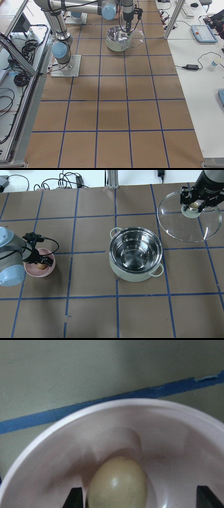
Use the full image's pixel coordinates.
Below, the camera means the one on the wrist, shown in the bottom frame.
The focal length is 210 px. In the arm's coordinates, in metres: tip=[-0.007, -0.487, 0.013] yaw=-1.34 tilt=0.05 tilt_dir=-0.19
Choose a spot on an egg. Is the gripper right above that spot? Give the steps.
Egg: pixel (116, 490)
Spot straight below the gripper: (138, 494)
Error right in the image: about -0.017 m
Error up in the image: about 0.011 m
Image right, in the arm's axes = (cos(yaw), sin(yaw)) = (cos(-1.34), sin(-1.34)) = (0.229, -0.973)
Image up, in the arm's axes = (-sin(yaw), cos(yaw)) = (0.973, 0.229)
Move = error right * image right + error up * image up = -0.017 * (0.229, -0.973) + 0.011 * (0.973, 0.229) = (0.007, 0.019) m
Target = tip + move = (-0.007, -0.487) + (0.007, 0.019) = (0.000, -0.468) m
Distance to move = sqrt(0.007^2 + 0.019^2) = 0.02025 m
Lined up (within 0.02 m)? 0.02025 >= 0.02, so no
